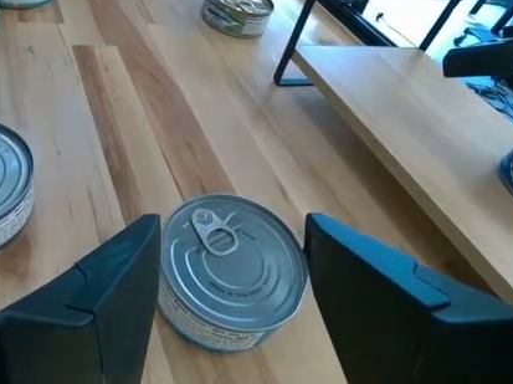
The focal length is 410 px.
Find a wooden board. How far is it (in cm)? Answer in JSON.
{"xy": [434, 133], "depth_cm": 35.3}
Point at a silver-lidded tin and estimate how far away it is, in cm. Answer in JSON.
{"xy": [235, 276], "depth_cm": 21.7}
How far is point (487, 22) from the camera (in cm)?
322.2
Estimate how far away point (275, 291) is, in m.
0.215
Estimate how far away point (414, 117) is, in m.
0.364
